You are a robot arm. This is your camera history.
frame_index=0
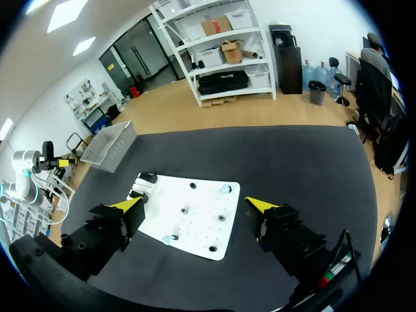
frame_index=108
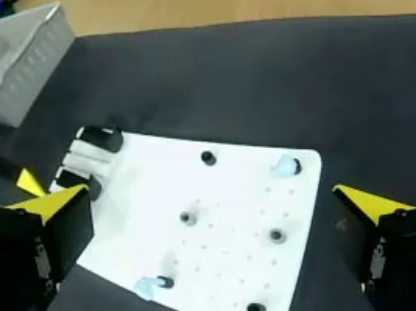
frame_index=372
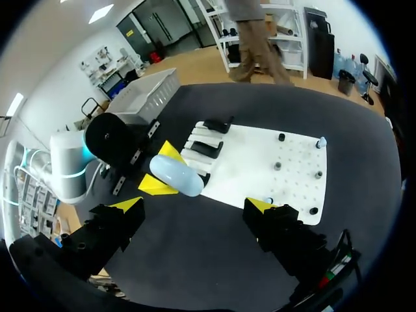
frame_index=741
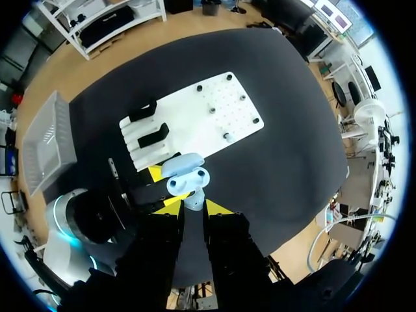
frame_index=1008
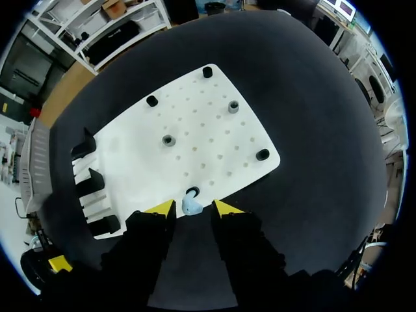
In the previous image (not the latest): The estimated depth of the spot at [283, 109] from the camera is 0.3 m.
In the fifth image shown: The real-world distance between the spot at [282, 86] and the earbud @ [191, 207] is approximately 0.2 m.
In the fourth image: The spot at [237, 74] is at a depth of 0.3 m.
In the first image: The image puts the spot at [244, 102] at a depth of 1.8 m.
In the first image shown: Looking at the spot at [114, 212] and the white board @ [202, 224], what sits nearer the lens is the spot at [114, 212].
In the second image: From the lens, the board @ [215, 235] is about 0.3 m away.
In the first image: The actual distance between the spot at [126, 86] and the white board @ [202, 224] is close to 4.9 m.
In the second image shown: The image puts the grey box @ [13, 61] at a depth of 0.5 m.
